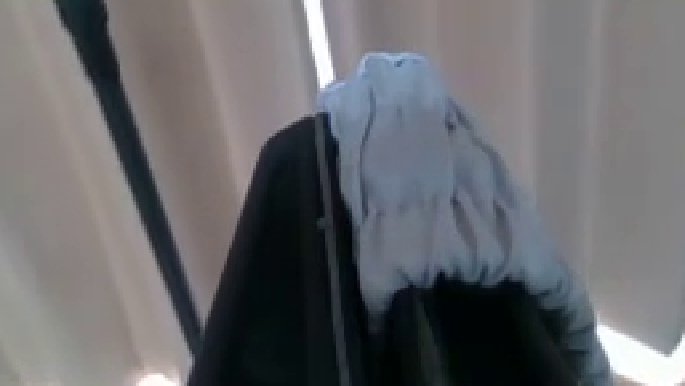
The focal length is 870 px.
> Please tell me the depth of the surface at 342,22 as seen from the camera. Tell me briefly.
The depth of the surface at 342,22 is 83.8cm.
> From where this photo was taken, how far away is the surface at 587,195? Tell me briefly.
Measured from the camera, the surface at 587,195 is 105.0cm away.
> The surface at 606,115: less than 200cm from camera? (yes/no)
Yes.
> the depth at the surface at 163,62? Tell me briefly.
In camera coordinates, the surface at 163,62 has a depth of 89.1cm.
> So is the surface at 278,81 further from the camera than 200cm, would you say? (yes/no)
No.
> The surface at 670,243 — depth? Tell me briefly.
The surface at 670,243 appears at a camera distance of 112.0cm.
